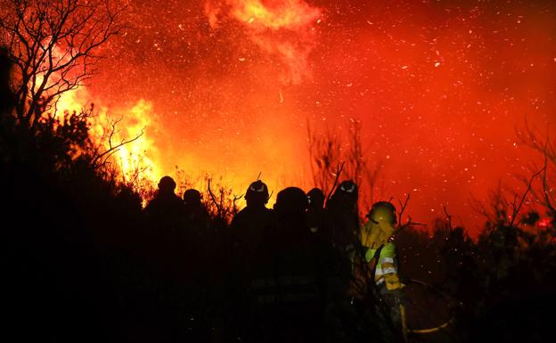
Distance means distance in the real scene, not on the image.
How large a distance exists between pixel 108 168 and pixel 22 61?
4.34m

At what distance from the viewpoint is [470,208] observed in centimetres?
4850

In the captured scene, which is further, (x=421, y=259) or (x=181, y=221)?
(x=421, y=259)

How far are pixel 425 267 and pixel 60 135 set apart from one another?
34.7ft

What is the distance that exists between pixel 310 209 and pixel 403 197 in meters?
40.8

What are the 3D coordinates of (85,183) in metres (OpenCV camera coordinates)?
(-4.34, 0.26, 9.72)

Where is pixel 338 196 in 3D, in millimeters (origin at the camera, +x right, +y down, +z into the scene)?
(883, 366, 6305)

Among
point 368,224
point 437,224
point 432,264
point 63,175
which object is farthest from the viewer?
point 437,224

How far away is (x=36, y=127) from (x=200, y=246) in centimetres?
481

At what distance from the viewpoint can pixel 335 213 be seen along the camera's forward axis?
6.24 m

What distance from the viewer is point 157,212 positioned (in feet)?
25.8

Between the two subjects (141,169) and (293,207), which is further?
(141,169)

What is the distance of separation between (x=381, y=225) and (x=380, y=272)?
1.80 feet

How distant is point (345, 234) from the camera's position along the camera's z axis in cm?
618

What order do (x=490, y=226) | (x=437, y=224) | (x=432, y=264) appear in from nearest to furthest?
(x=490, y=226), (x=432, y=264), (x=437, y=224)

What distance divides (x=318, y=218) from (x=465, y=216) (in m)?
48.2

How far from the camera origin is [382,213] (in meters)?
5.21

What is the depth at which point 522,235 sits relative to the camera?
3629 millimetres

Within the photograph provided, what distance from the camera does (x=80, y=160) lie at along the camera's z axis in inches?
419

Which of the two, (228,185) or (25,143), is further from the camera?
(228,185)

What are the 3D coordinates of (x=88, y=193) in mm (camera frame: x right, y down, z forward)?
(-4028, 474, 9141)

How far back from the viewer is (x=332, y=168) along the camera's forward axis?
53.4ft

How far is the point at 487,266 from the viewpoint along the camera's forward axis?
355cm
